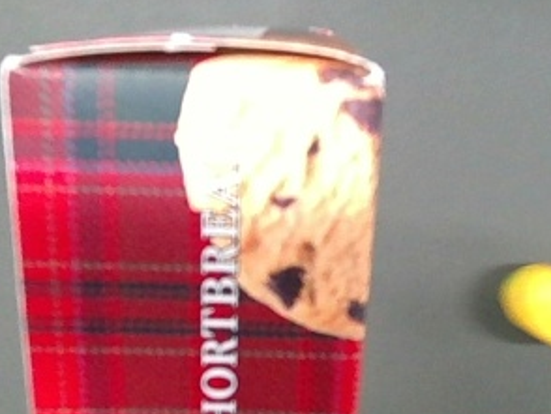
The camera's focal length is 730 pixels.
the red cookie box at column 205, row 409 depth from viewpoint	76 millimetres.
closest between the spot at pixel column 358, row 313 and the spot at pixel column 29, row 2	The spot at pixel column 358, row 313.
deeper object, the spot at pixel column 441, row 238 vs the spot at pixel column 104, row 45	The spot at pixel column 441, row 238.
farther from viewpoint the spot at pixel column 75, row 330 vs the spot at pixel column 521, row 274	The spot at pixel column 521, row 274.
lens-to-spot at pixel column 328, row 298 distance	76 millimetres.
